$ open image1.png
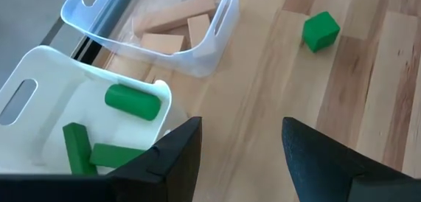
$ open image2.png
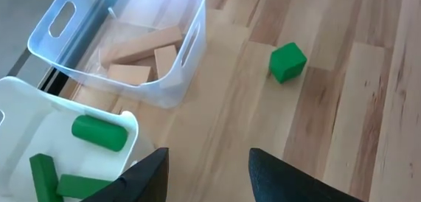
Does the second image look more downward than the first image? no
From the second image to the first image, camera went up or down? down
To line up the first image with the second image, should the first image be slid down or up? down
